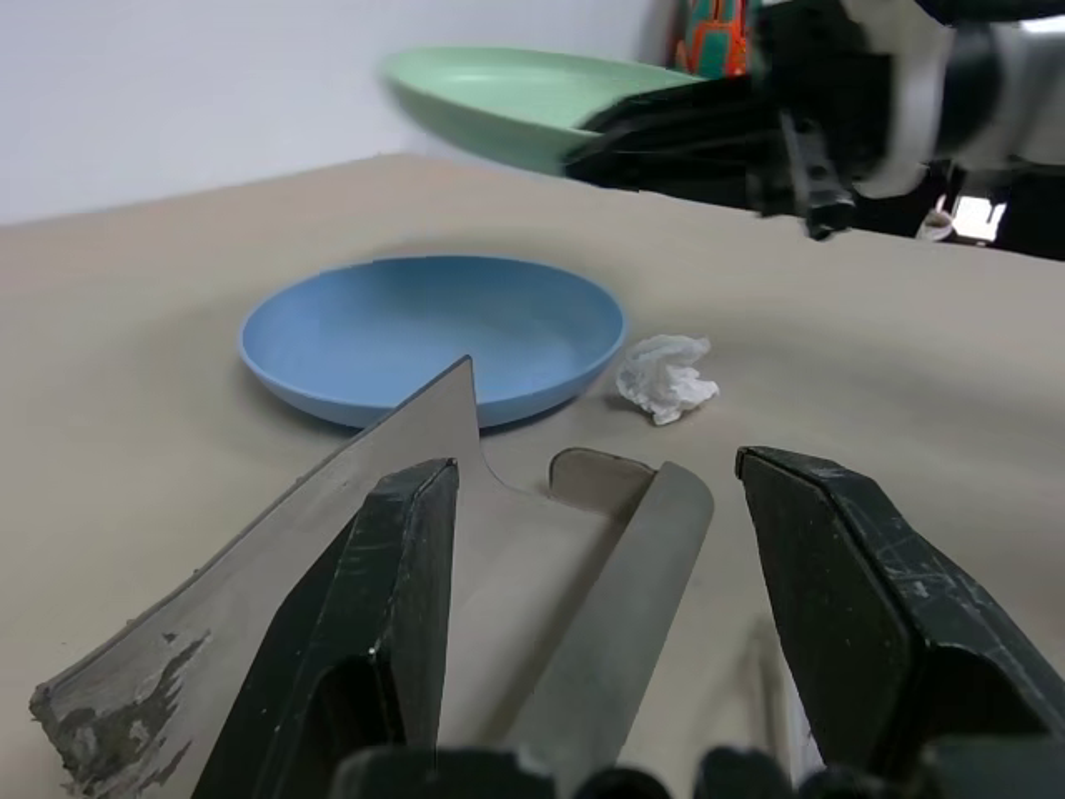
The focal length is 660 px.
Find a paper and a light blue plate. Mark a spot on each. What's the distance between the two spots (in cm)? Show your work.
Paper: at (659, 382), depth ≈ 30.1 cm
Light blue plate: at (345, 342), depth ≈ 33.4 cm
Offset across the image ≈ 15.5 cm
Depth offset = 33.4 − 30.1 = 3.3 cm
Straight-line distance = √(offset across the image² + depth offset²) = √(15.5² + 3.3²) = 15.8 cm
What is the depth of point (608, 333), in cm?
33.4
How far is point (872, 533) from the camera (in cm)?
7.0
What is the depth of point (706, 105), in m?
0.217
